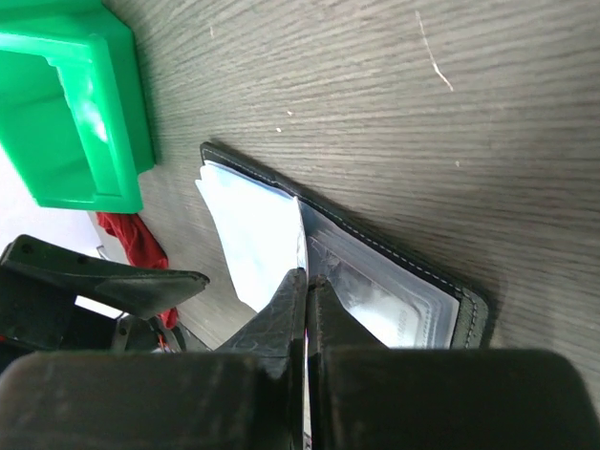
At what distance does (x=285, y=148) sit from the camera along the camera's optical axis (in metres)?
0.17

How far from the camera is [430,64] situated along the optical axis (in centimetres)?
10.0

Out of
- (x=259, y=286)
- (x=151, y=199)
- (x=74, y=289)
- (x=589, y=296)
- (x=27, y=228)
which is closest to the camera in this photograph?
(x=589, y=296)

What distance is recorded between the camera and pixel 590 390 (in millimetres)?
101

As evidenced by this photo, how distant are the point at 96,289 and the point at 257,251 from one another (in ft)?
0.44

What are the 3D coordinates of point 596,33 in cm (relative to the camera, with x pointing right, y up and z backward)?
(5.3, 3.4, -7.2)

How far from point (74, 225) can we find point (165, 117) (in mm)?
632

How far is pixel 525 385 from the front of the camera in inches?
1.25

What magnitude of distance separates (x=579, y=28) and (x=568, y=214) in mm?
38

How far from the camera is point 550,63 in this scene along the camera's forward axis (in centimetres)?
7.9

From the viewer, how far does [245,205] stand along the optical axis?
19.3 centimetres

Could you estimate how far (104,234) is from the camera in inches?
26.51

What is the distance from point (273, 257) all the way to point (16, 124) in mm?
249

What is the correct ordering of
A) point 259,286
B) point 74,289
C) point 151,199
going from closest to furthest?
point 259,286, point 74,289, point 151,199

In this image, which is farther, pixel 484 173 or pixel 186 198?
pixel 186 198

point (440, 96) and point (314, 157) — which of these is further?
point (314, 157)

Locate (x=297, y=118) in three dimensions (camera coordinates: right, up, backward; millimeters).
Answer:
(-1, 39, -151)

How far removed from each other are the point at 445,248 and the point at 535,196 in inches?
1.29

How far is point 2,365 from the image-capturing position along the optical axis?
0.24 metres

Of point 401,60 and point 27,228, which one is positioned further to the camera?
point 27,228

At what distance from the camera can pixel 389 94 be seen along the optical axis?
4.46 inches

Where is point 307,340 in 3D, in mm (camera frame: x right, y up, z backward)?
(2, -24, -87)

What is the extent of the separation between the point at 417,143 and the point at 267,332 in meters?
0.07
